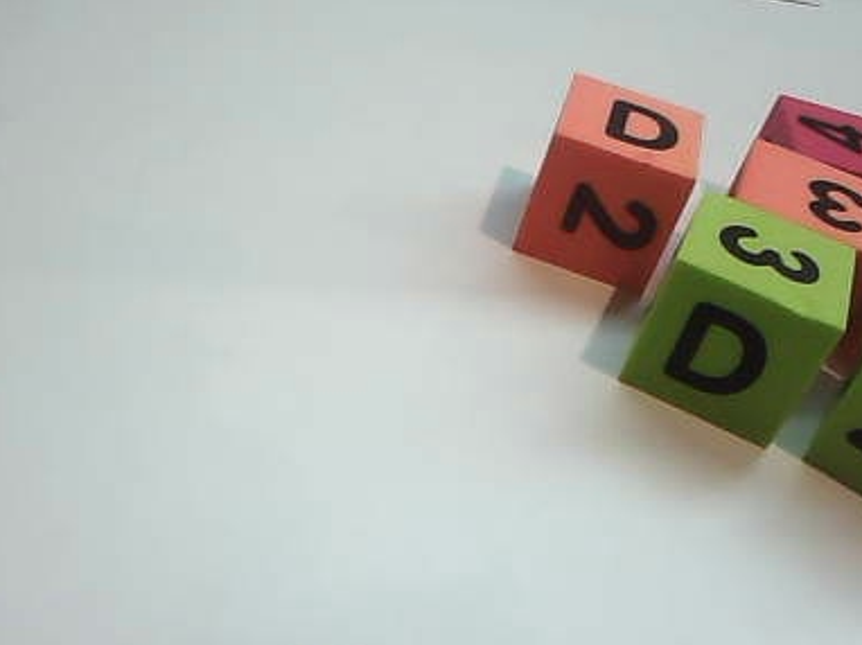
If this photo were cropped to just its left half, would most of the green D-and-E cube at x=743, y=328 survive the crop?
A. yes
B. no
B. no
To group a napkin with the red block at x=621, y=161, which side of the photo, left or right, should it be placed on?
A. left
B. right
B. right
